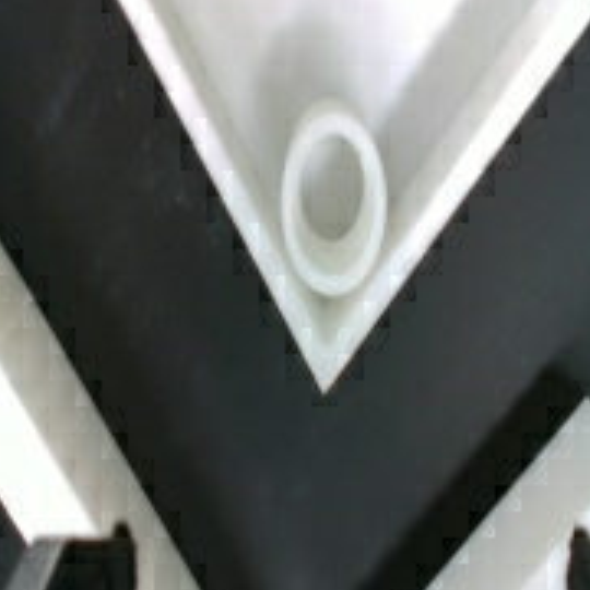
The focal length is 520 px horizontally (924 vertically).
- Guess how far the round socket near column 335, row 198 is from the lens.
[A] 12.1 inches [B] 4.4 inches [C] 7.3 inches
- [C]
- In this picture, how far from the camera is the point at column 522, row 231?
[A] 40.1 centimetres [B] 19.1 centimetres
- [B]
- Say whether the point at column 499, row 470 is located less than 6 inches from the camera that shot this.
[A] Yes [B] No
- [B]
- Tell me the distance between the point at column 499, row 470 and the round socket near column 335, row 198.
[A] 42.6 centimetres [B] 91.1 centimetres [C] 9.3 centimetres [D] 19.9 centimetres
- [C]
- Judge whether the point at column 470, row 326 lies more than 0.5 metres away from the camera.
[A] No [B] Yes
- [A]
